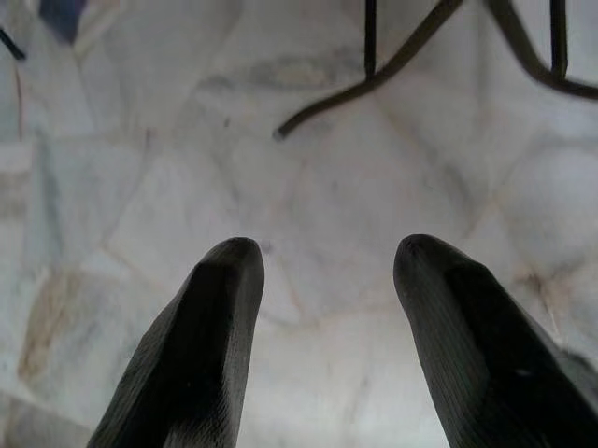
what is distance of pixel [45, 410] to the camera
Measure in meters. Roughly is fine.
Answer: approx. 0.88 m
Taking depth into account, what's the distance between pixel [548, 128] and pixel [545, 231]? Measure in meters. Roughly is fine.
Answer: approx. 0.18 m
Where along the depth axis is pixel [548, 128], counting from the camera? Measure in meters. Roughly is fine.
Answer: approx. 0.64 m
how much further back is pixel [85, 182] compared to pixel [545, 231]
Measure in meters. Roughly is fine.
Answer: approx. 0.29 m
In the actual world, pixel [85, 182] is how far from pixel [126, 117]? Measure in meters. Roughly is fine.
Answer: approx. 0.19 m
